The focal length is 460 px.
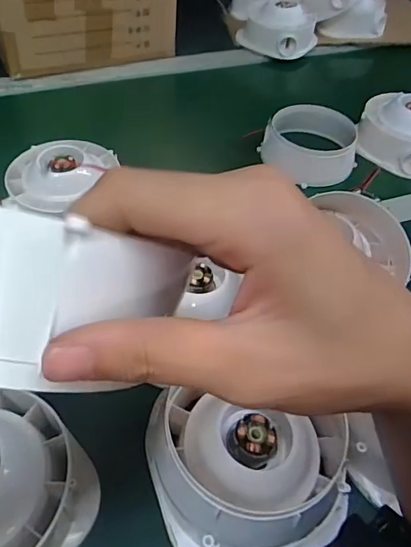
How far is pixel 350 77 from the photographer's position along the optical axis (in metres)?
0.952

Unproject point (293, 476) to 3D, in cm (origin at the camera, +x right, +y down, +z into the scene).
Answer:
(5.8, 13.3, 31.7)

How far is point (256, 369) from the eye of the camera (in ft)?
0.441

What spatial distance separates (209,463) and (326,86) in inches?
33.65

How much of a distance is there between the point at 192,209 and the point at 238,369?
0.048 meters

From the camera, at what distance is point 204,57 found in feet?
2.578

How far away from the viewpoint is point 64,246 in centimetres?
12.7

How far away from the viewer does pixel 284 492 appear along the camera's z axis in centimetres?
31.2

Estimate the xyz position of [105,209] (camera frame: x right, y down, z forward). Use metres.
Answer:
(-0.027, -0.018, 0.125)

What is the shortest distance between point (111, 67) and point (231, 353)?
0.745 meters

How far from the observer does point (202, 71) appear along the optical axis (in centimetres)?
76.9

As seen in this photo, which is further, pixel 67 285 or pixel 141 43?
pixel 141 43

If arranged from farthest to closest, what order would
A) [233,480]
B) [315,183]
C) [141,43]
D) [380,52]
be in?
[380,52] > [141,43] > [315,183] > [233,480]

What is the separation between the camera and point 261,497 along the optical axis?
12.17 inches

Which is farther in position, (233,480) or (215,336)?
(233,480)

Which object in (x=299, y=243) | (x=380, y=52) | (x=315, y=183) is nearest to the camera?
(x=299, y=243)

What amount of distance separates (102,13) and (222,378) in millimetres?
725

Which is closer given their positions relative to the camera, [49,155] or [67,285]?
[67,285]

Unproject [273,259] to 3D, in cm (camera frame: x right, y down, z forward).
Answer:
(1.8, -0.4, 12.7)

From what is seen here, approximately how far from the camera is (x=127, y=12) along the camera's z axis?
0.704 m

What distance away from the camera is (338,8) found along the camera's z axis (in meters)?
0.835

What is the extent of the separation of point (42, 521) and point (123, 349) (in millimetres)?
235

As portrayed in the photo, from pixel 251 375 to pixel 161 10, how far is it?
75.1 cm
